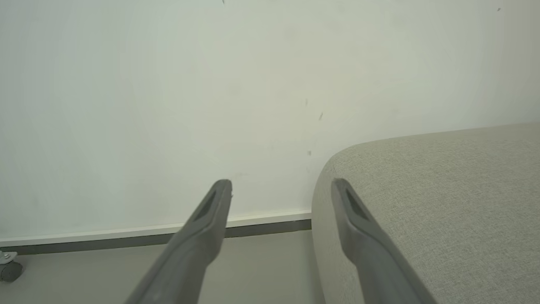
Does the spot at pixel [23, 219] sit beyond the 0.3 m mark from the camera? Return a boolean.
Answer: True
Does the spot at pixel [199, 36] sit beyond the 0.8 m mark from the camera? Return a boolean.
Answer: False
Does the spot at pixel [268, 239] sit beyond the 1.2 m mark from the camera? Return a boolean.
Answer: False
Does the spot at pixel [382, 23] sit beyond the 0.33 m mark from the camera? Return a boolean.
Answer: True
